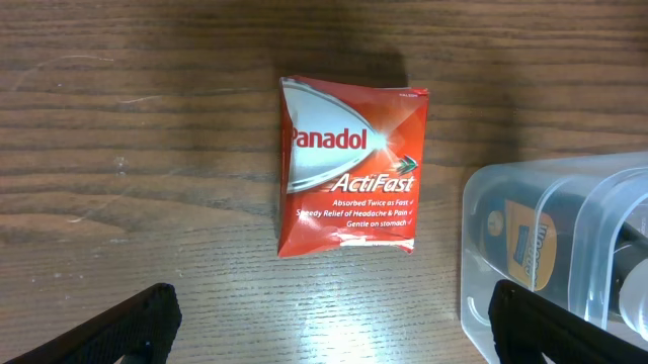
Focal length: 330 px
Relative to the gripper's fingertips, the red Panadol packet at (351, 125) is positioned 12 millimeters to the right, 30 millimeters up and 73 millimeters forward.
From the fingertips, the distance to the container at (577, 202) comes to 103 millimeters.
